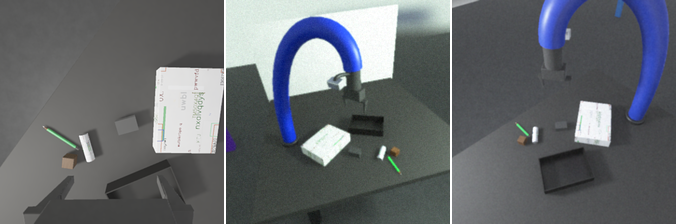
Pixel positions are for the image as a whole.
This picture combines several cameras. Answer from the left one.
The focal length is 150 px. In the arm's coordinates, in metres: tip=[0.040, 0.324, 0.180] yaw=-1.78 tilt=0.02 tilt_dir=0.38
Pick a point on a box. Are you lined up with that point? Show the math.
Box: pixel (187, 109)
Going straight down, the gripper lands at: (123, 127)
Error right in the image ≈ 0.143 m
Error up in the image ≈ 0.045 m
Image right, in the arm's axes = (cos(yaw), sin(yaw)) = (cos(-1.78), sin(-1.78)) = (-0.208, -0.978)
Image up, in the arm's axes = (-sin(yaw), cos(yaw)) = (0.978, -0.208)
Move = error right × image right + error up × image up = 0.143 × (-0.208, -0.978) + 0.045 × (0.978, -0.208) = (0.014, -0.149) m
Goal = tip + move = (0.040, 0.324) + (0.014, -0.149) = (0.054, 0.175) m
Length of the move = √(0.014² + (-0.149)²) = 0.150 m
Lined up (within 0.02 m)? 0.150 ≥ 0.02, so no
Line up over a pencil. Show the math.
Pencil: pixel (62, 138)
Going straight down, the gripper lands at: (123, 127)
Error right in the image ≈ -0.156 m
Error up in the image ≈ -0.033 m
Image right, in the arm's axes = (cos(yaw), sin(yaw)) = (cos(-1.78), sin(-1.78)) = (-0.208, -0.978)
Image up, in the arm's axes = (-sin(yaw), cos(yaw)) = (0.978, -0.208)
Move = error right × image right + error up × image up = -0.156 × (-0.208, -0.978) + (-0.033) × (0.978, -0.208) = (0.000, 0.159) m
Goal = tip + move = (0.040, 0.324) + (0.000, 0.159) = (0.040, 0.483) m
Length of the move = √(0.000² + 0.159²) = 0.159 m
Already lined up (within 0.02 m)? 0.159 ≥ 0.02, so no
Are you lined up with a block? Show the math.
Block: pixel (126, 125)
Going straight down, the gripper lands at: (123, 127)
Error right in the image ≈ 0.008 m
Error up in the image ≈ 0.005 m
Image right, in the arm's axes = (cos(yaw), sin(yaw)) = (cos(-1.78), sin(-1.78)) = (-0.208, -0.978)
Image up, in the arm's axes = (-sin(yaw), cos(yaw)) = (0.978, -0.208)
Move = error right × image right + error up × image up = 0.008 × (-0.208, -0.978) + 0.005 × (0.978, -0.208) = (0.003, -0.009) m
Goal = tip + move = (0.040, 0.324) + (0.003, -0.009) = (0.043, 0.315) m
Length of the move = √(0.003² + (-0.009)²) = 0.009 m
Lined up (within 0.02 m)? 0.009 < 0.02, so yes
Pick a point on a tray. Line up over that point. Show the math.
Tray: pixel (144, 185)
Going straight down, the gripper lands at: (123, 127)
Error right in the image ≈ 0.056 m
Error up in the image ≈ -0.168 m
Image right, in the arm's axes = (cos(yaw), sin(yaw)) = (cos(-1.78), sin(-1.78)) = (-0.208, -0.978)
Image up, in the arm's axes = (-sin(yaw), cos(yaw)) = (0.978, -0.208)
Move = error right × image right + error up × image up = 0.056 × (-0.208, -0.978) + (-0.168) × (0.978, -0.208) = (-0.176, -0.020) m
Goal = tip + move = (0.040, 0.324) + (-0.176, -0.020) = (-0.136, 0.304) m
Length of the move = √((-0.176)² + (-0.020)²) = 0.177 m
Already lined up (within 0.02 m)? 0.177 ≥ 0.02, so no
